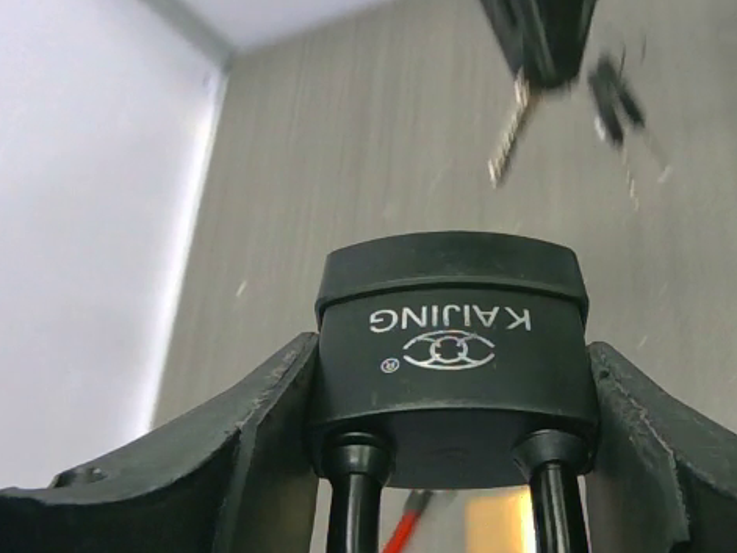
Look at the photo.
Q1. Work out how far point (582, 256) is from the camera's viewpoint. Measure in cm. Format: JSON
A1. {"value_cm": 59.9}

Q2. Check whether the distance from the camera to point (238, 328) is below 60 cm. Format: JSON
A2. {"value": false}

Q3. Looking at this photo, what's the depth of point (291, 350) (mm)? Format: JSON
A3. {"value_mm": 136}

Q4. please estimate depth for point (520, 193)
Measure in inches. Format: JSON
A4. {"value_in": 26.3}

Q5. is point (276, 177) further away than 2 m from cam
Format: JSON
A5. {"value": false}

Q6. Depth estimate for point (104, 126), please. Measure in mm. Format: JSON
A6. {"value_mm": 886}

